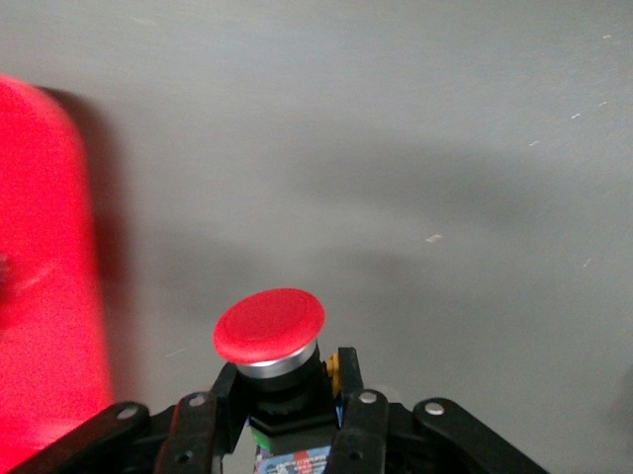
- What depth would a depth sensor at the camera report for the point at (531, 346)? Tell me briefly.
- 10.7 in or so.
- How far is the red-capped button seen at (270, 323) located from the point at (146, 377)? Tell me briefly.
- ~8.8 in
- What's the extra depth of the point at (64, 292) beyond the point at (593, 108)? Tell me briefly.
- 2.4 in, approximately.
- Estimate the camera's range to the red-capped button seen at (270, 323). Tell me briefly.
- 5.0 in from the camera.
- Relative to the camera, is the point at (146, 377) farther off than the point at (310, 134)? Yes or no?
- Yes
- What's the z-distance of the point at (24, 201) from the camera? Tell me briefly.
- About 9.6 in from the camera.
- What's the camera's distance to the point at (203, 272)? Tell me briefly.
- It's roughly 10.2 in from the lens.
